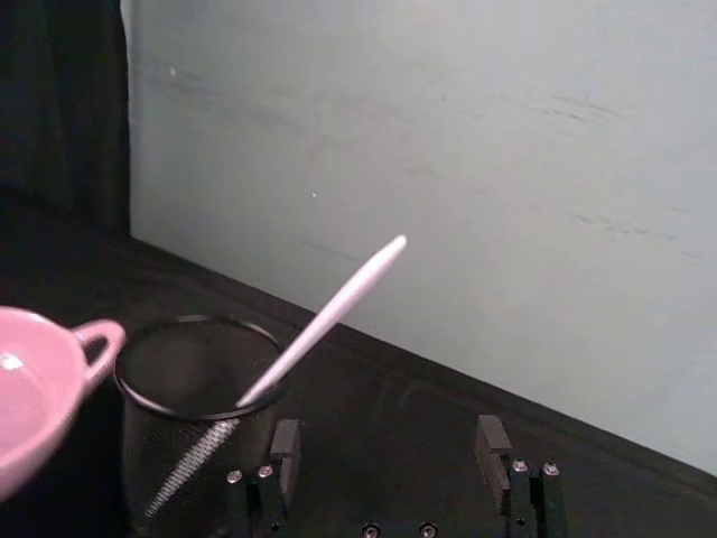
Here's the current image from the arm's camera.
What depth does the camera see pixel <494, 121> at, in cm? Approx. 63 centimetres.
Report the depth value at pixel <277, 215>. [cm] Approx. 81 centimetres.
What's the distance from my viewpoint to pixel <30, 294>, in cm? Approx. 42 centimetres.
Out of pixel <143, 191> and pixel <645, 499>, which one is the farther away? Pixel <143, 191>.
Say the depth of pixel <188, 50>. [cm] Approx. 77 centimetres.
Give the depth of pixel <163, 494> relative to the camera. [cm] Approx. 23 centimetres.
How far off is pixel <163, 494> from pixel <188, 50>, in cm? Approx. 77 centimetres.
